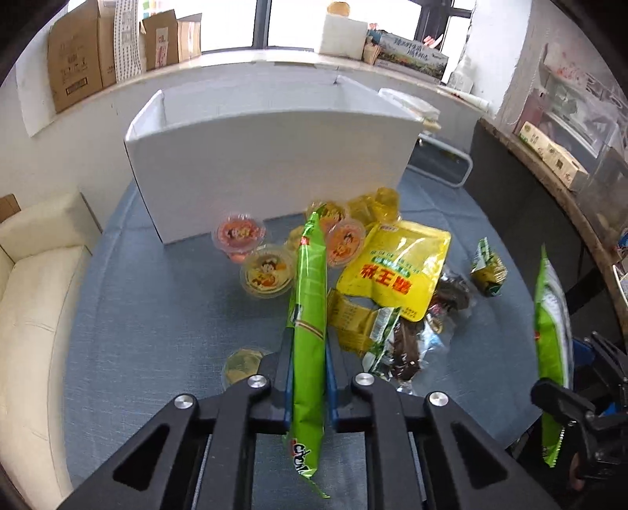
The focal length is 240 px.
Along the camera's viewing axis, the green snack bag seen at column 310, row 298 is 4.3 inches out.
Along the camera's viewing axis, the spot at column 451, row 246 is 10.4 inches out.
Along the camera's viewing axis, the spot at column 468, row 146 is 22.7 inches out.
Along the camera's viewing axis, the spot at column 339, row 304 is 6.8 inches out.
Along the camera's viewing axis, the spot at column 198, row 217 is 8.2 inches out.
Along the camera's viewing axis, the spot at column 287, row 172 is 8.2 inches out.
